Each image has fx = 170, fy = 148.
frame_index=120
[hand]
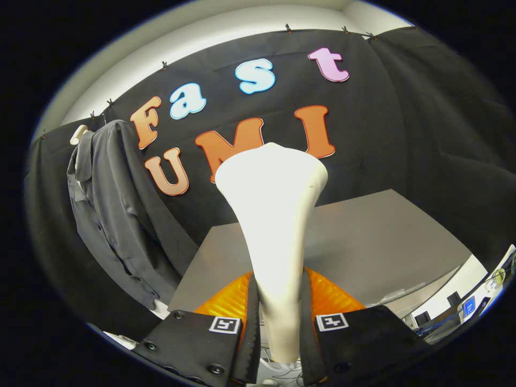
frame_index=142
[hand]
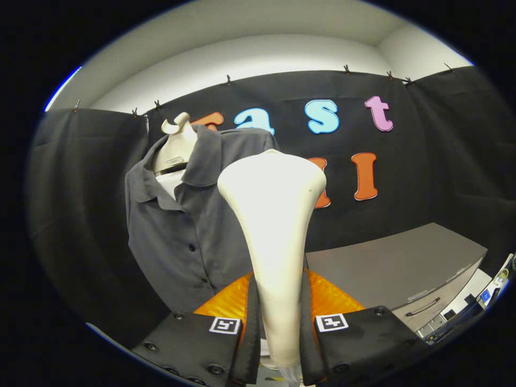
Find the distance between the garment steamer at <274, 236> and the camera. The depth is 117 mm.
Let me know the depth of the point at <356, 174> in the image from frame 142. 947 mm from the camera.
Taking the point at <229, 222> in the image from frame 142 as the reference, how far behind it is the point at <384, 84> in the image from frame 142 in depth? by 407 mm
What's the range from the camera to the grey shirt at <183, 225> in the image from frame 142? That's 338 mm.
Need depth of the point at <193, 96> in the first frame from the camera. Its depth is about 825 mm.
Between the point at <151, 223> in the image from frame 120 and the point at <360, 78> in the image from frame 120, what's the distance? I get 1220 mm.
